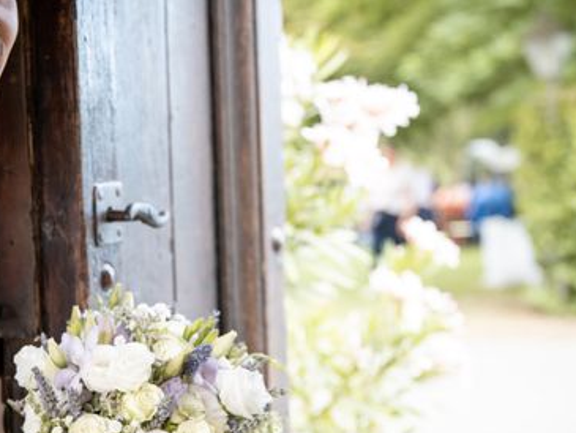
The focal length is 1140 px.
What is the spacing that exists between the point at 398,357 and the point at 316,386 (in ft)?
1.08

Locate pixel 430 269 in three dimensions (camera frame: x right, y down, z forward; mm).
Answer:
(566, 211, 4576)

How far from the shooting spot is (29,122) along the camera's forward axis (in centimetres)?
225

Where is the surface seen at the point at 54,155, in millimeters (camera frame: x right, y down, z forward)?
(-464, -121, 2256)

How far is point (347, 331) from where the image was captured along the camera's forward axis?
14.6ft

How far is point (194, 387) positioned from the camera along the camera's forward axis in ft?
5.45

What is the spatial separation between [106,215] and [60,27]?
38cm

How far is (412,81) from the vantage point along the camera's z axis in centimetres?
1460

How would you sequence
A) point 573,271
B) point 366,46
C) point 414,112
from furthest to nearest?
point 366,46 → point 573,271 → point 414,112

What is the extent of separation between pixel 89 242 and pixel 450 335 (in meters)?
2.43

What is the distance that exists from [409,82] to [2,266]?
12851 mm

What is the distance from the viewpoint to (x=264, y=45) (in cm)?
298

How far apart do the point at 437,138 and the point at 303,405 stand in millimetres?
19057

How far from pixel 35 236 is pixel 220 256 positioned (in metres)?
0.73

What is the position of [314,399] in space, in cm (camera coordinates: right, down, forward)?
(10, 69, 431)

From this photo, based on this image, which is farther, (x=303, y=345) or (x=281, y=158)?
(x=303, y=345)

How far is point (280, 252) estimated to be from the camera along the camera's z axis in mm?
3094

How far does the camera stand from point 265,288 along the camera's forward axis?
9.81ft

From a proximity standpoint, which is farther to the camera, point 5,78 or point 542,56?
point 542,56

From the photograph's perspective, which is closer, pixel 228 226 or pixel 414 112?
pixel 228 226

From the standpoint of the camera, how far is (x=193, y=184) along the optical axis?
278cm

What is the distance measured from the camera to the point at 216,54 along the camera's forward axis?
9.41 feet

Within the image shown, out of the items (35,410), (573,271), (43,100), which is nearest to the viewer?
(35,410)
